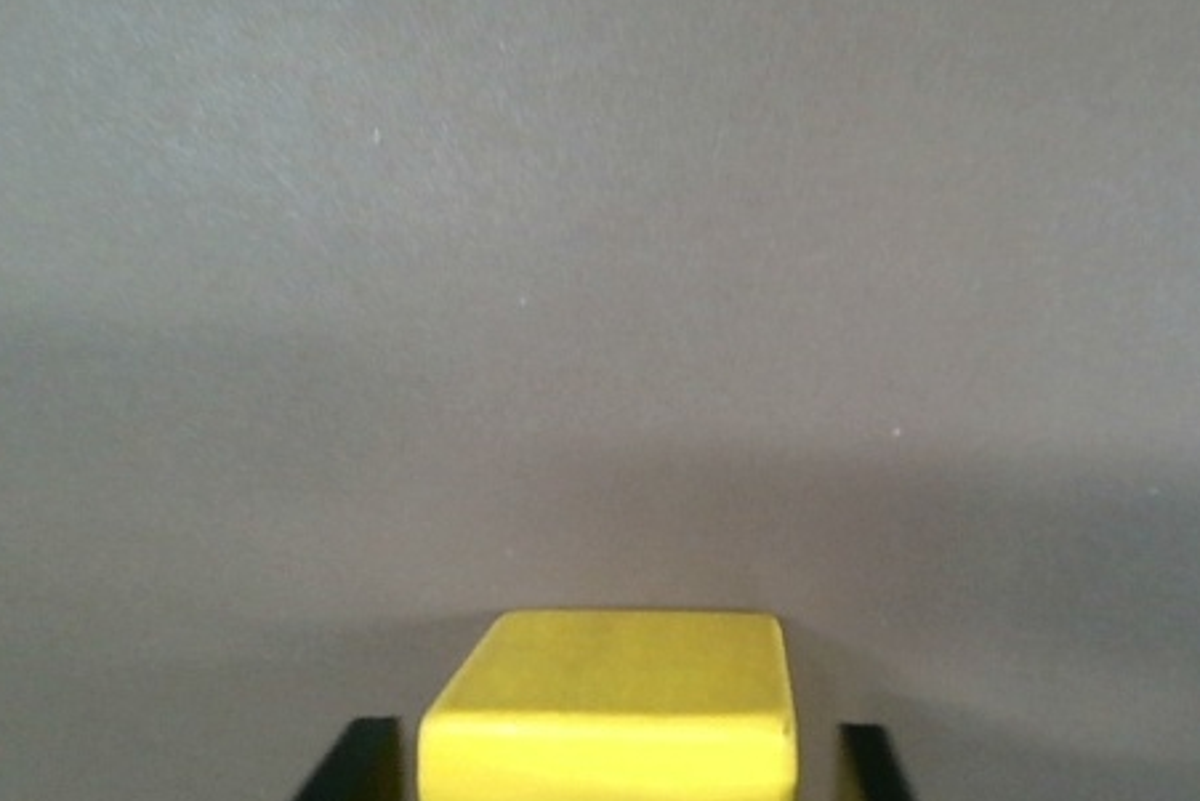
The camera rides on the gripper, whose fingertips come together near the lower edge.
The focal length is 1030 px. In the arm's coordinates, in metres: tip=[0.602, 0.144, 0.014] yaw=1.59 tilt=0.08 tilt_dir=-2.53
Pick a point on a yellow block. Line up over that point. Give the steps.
Yellow block: at (607, 751)
Spot straight below the gripper: (625, 772)
Error right in the image ≈ 0.001 m
Error up in the image ≈ 0.015 m
Image right, in the arm's axes = (cos(yaw), sin(yaw)) = (cos(1.59), sin(1.59)) = (-0.019, 1.000)
Image up, in the arm's axes = (-sin(yaw), cos(yaw)) = (-1.000, -0.019)
Move = error right · image right + error up · image up = 0.001 · (-0.019, 1.000) + 0.015 · (-1.000, -0.019) = (-0.015, 0.001) m
Target = tip + move = (0.602, 0.144) + (-0.015, 0.001) = (0.587, 0.145) m
Length of the move = √((-0.015)² + 0.001²) = 0.015 m
Lined up before moving (within 0.02 m)? 0.015 < 0.02, so yes
